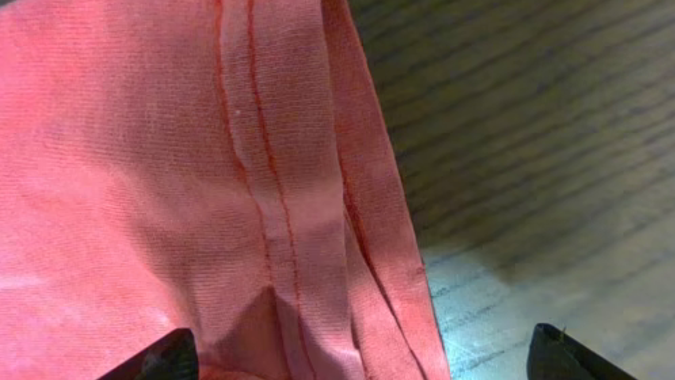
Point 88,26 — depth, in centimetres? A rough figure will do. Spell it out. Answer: Ten centimetres.
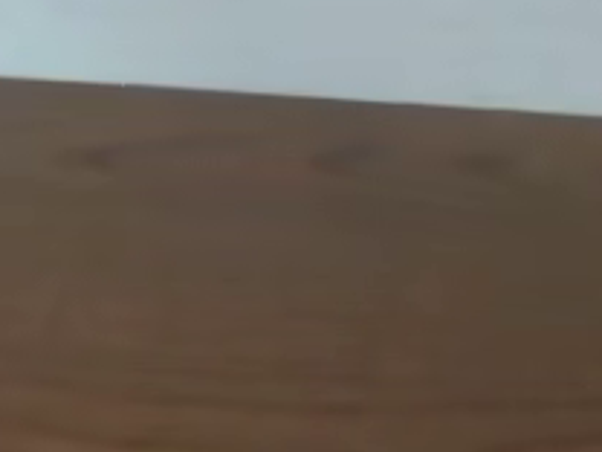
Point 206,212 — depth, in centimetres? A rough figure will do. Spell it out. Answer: Forty-eight centimetres.
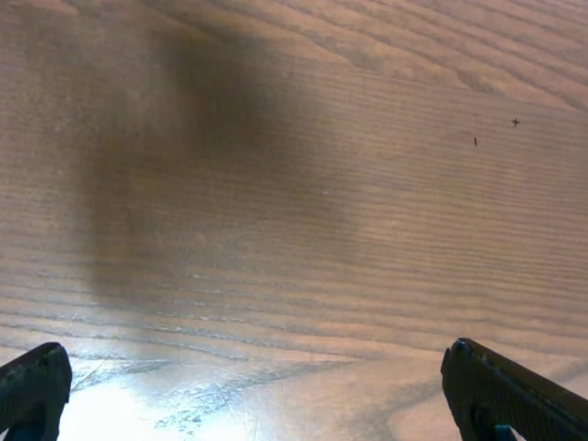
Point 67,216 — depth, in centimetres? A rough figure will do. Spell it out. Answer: Nineteen centimetres.
